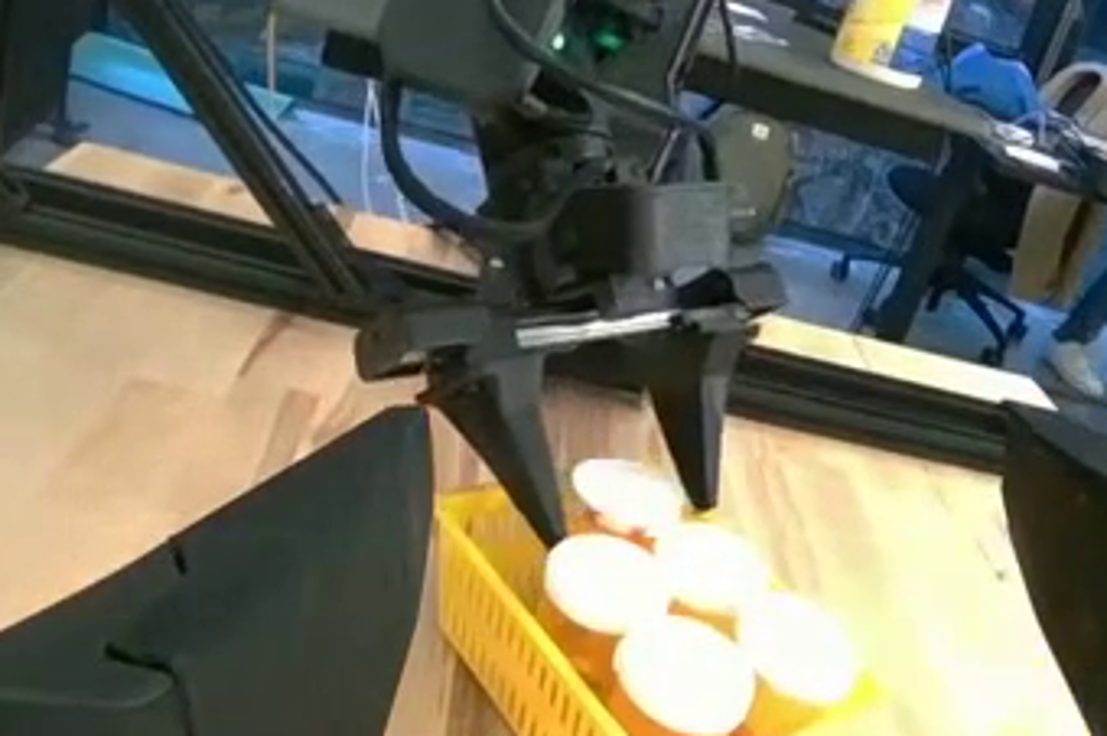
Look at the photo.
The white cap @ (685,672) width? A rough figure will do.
About 4 centimetres

